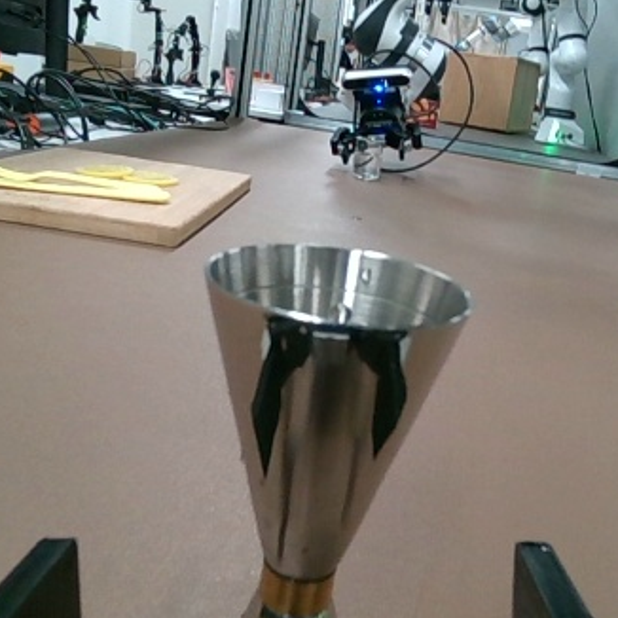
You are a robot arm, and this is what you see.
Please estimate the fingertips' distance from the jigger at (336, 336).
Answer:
78 millimetres
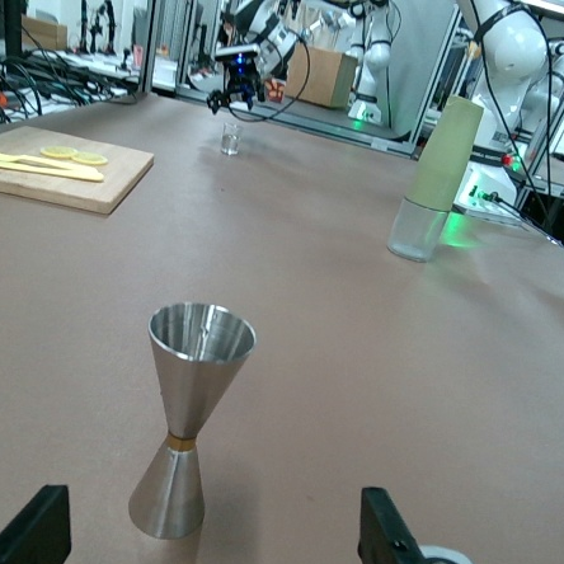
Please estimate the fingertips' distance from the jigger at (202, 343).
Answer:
81 millimetres
